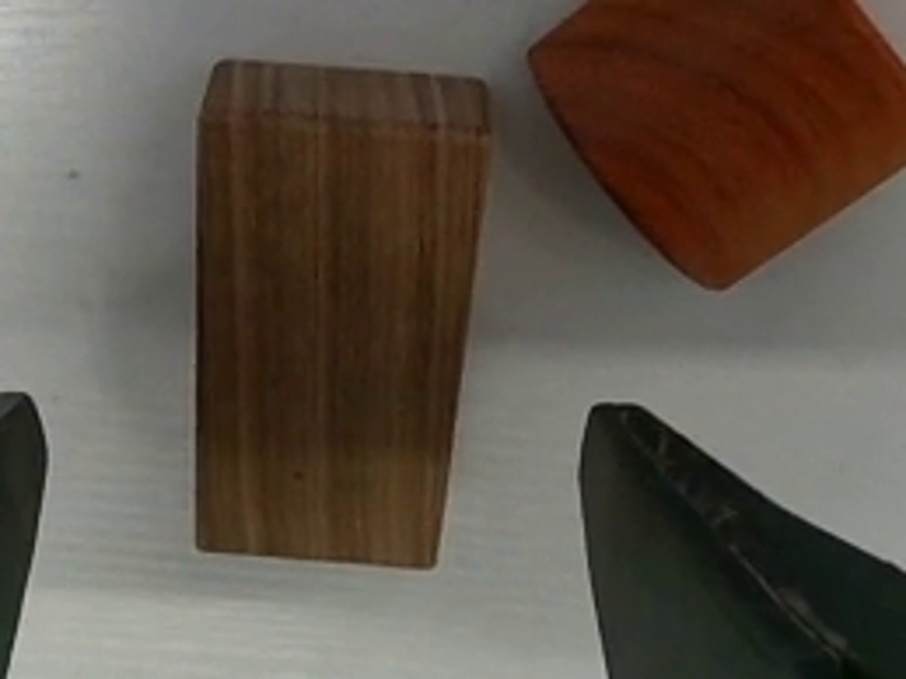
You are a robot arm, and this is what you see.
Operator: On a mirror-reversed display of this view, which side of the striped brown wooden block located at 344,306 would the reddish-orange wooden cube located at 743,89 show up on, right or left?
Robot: left
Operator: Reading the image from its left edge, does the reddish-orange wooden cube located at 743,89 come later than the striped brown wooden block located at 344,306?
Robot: yes
